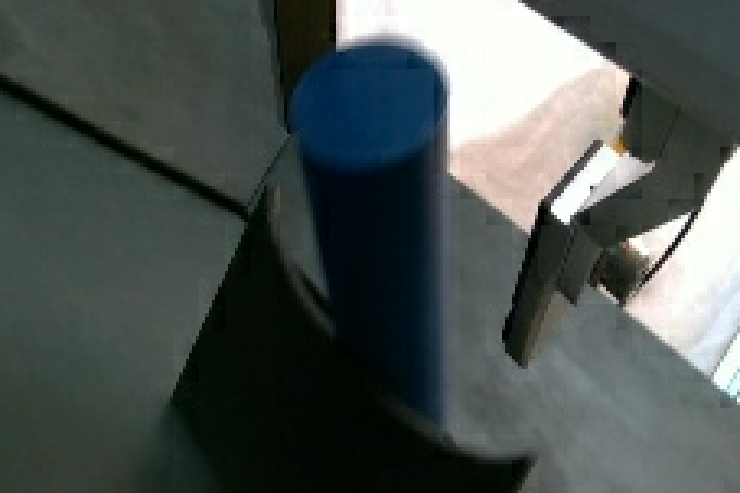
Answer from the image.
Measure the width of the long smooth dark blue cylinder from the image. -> 3.5cm
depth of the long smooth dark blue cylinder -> 12.4cm
